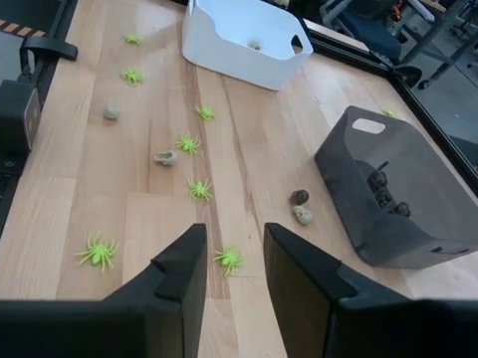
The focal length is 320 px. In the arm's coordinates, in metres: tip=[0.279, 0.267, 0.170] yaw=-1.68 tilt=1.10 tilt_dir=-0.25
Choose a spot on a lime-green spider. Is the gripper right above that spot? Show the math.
Lime-green spider: pixel (101, 250)
Going straight down, the gripper lands at: (150, 352)
Error right in the image ≈ -0.050 m
Error up in the image ≈ 0.071 m
Image right, in the arm's axes = (cos(yaw), sin(yaw)) = (cos(-1.68), sin(-1.68)) = (-0.109, -0.994)
Image up, in the arm's axes = (-sin(yaw), cos(yaw)) = (0.994, -0.109)
Move = error right × image right + error up × image up = -0.050 × (-0.109, -0.994) + 0.071 × (0.994, -0.109) = (0.076, 0.042) m
Goal = tip + move = (0.279, 0.267) + (0.076, 0.042) = (0.355, 0.309) m
Length of the move = √(0.076² + 0.042²) = 0.087 m
Lined up (within 0.02 m)? 0.087 ≥ 0.02, so no
